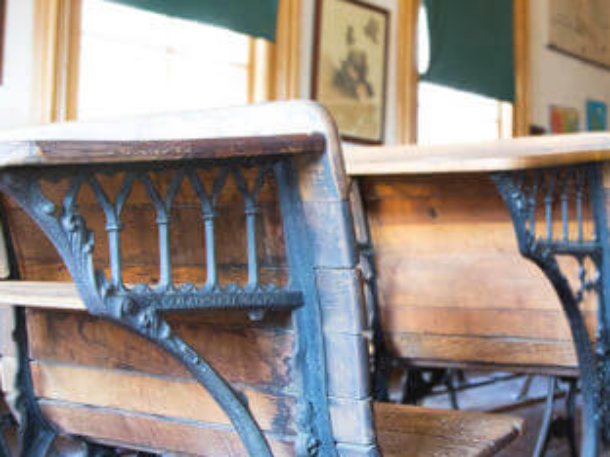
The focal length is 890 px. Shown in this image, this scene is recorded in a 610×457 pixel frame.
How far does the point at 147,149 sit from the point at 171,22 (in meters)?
3.81

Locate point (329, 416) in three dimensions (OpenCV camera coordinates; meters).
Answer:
(0.03, 0.19, 0.94)

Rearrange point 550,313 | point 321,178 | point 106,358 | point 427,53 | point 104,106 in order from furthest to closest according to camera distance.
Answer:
point 427,53 → point 104,106 → point 550,313 → point 106,358 → point 321,178

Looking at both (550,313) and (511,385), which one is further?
(511,385)

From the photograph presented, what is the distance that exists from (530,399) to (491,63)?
10.2ft

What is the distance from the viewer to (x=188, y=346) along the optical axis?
895 mm

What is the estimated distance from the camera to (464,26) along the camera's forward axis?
19.3 ft

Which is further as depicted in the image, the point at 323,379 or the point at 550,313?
the point at 550,313

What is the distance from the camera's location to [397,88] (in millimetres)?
5416

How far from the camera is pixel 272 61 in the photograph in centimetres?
468

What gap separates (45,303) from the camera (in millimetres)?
861

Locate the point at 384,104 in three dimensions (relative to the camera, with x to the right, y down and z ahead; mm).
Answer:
(476, -742, 5338)

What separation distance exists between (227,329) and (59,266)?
377mm

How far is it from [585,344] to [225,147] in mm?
862

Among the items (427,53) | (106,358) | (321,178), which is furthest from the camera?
(427,53)

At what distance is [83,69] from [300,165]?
10.9ft

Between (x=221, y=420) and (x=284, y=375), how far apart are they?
147 millimetres

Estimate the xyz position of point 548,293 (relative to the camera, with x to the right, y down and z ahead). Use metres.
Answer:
(0.41, 0.11, 1.47)

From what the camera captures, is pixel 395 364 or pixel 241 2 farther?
pixel 241 2

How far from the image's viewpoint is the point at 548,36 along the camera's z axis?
6.72 metres

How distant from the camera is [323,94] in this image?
4916 millimetres

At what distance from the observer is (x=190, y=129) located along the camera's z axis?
3.11 ft

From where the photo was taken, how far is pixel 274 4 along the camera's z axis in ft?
15.3
